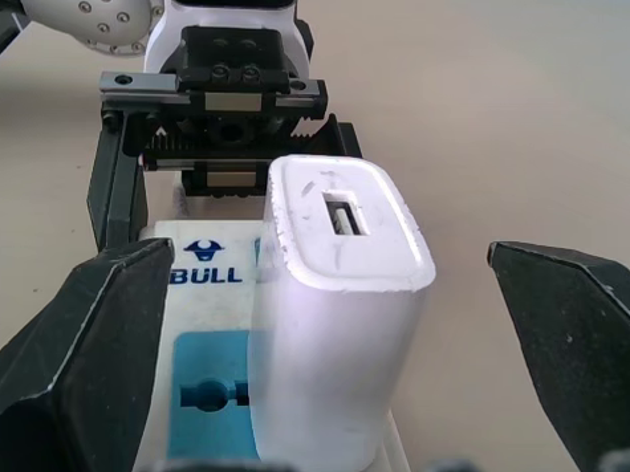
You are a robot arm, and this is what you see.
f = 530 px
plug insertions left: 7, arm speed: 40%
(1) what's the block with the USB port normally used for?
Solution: charging devices over USB
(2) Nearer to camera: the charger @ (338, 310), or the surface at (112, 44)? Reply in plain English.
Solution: The charger @ (338, 310) is closest.
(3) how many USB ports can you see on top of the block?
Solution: There is one USB port visible.
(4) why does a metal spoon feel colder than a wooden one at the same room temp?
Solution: Metal conducts heat away from your hand faster than wood does.
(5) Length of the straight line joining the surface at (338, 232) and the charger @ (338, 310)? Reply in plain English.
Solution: Roughly 2.1 centimeters.
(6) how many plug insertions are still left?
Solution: 7 insertions
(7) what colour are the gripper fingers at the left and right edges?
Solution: black
